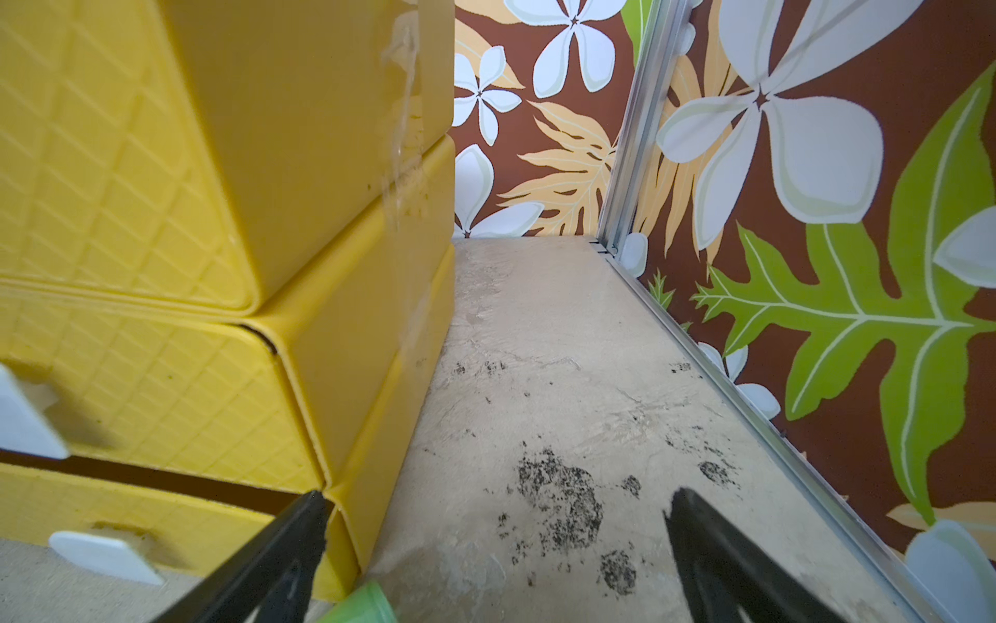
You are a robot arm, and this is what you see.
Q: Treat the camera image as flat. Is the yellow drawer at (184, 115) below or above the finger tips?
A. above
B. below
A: A
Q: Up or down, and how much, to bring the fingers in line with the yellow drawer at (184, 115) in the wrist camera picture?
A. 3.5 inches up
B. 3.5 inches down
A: A
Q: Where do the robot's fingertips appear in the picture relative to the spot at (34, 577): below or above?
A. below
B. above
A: B
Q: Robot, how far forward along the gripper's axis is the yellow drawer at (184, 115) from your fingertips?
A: 0.4 inches.
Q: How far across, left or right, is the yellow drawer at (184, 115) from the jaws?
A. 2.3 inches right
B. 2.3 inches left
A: B
